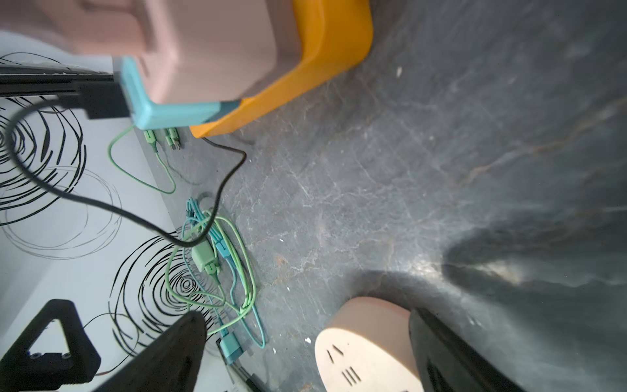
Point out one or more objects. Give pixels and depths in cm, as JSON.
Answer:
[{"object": "round pink socket", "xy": [366, 347], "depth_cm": 11.0}]

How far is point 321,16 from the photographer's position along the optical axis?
7.2 centimetres

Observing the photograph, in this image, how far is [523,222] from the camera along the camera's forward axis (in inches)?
2.96

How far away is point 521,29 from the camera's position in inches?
2.46

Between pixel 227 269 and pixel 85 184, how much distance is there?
1.542ft

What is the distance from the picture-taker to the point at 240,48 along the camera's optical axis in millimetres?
64

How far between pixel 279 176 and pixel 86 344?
0.220m

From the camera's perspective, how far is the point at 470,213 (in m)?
0.085

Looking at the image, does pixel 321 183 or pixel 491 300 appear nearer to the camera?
pixel 491 300

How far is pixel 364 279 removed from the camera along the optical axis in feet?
0.452

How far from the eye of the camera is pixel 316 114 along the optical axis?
0.124 meters

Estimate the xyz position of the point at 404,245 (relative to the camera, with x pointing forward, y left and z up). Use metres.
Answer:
(0.111, -0.049, -0.024)

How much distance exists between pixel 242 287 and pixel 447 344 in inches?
12.02

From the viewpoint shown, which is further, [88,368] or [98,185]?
[98,185]

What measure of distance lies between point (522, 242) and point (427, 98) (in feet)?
0.193

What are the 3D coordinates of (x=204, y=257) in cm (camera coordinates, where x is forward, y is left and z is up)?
(36.1, 16.8, -9.8)

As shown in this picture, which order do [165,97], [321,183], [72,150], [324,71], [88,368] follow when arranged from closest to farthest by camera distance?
[165,97] → [324,71] → [321,183] → [88,368] → [72,150]

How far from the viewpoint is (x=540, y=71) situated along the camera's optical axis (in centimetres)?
6.2
